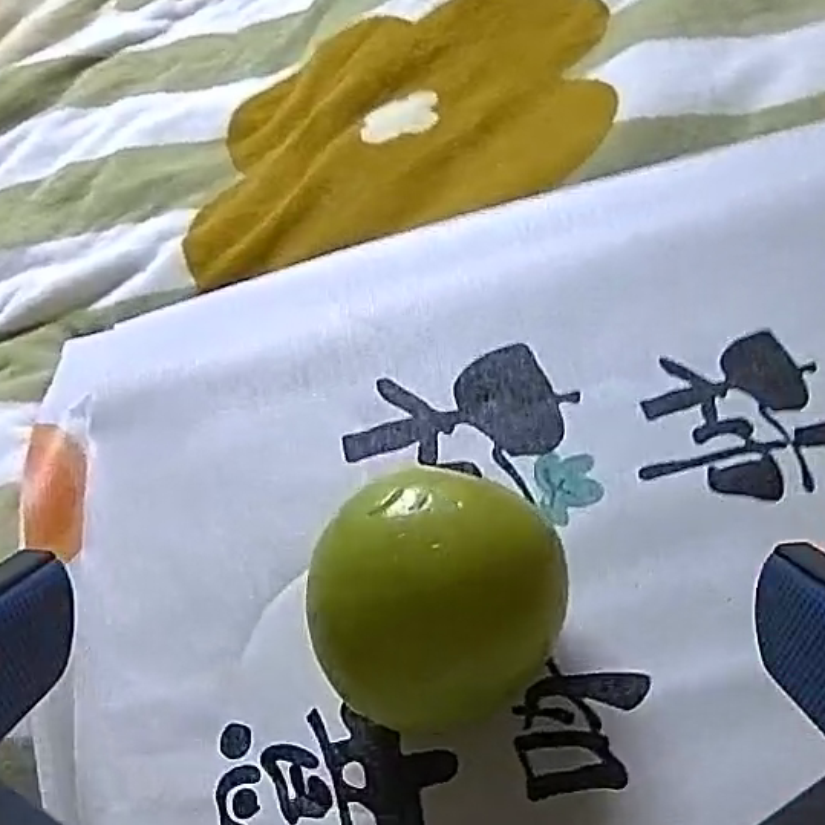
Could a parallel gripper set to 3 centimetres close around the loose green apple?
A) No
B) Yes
A)
